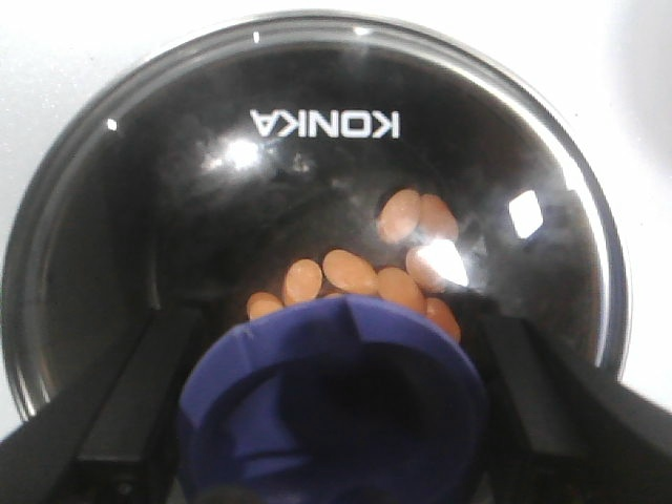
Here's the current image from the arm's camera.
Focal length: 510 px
Prompt: Tell me if the spot at 168,476 is nearer to the camera than 20 centimetres.
Response: yes

Prompt: How far is the spot at 95,421 located from the spot at 643,278?
Response: It's about 26.2 centimetres.

Prompt: Compute the depth of the spot at 257,215 in camera coordinates.
Response: Around 21.5 centimetres.

Prompt: depth of the spot at 270,282
Response: The spot at 270,282 sits about 23.2 centimetres away.

